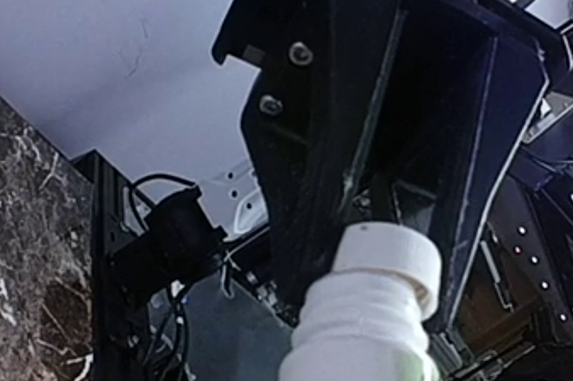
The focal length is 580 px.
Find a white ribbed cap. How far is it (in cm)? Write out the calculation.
Position in the image: (375, 244)
Opposite edges: (345, 236), (438, 284)
Apparent size = sqrt((438 - 345)^2 + (284 - 236)^2) = 105 px
Actual size ≈ 2.1 cm
Depth = focal length * actual size / apparent size = 580 * 2.1 / 105 = 11.6 cm
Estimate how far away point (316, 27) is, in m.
0.137
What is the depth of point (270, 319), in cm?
96.6
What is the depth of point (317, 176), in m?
0.120
